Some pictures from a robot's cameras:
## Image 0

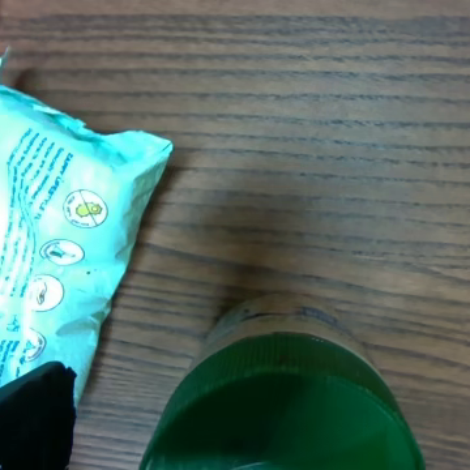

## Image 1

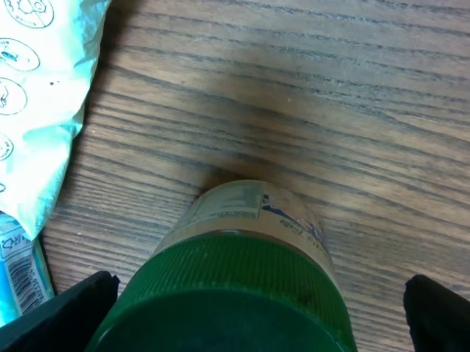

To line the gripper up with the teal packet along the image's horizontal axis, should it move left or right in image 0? Left
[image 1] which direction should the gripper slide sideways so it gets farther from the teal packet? Right
